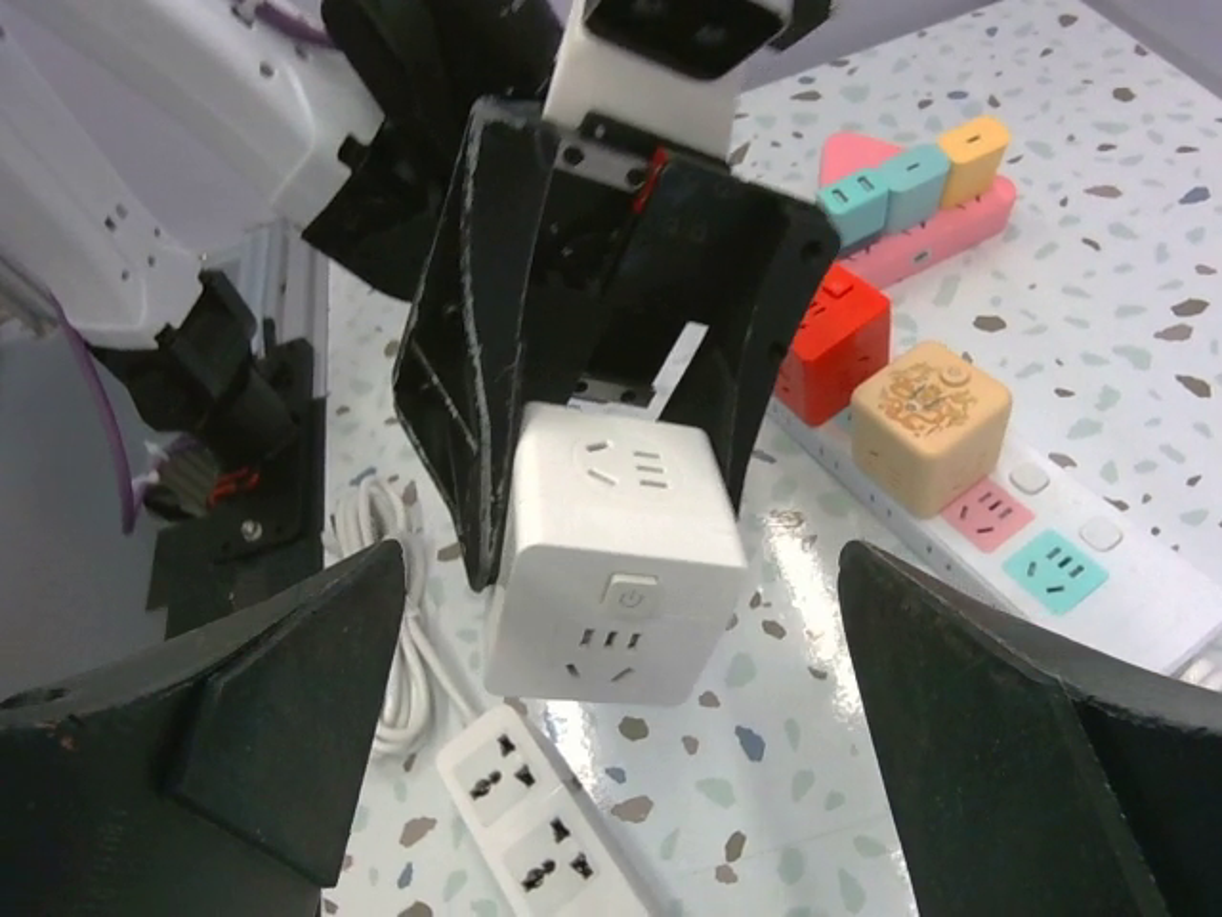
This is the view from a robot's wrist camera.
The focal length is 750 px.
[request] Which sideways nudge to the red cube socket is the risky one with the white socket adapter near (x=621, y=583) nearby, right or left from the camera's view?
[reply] Left
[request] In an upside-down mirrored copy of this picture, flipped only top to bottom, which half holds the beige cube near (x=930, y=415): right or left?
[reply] Right
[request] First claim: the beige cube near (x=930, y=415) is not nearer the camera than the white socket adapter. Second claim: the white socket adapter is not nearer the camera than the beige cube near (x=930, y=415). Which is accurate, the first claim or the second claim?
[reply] The first claim
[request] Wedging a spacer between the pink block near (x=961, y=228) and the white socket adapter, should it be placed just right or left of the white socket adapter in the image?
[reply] Right
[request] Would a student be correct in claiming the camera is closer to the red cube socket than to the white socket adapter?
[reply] No
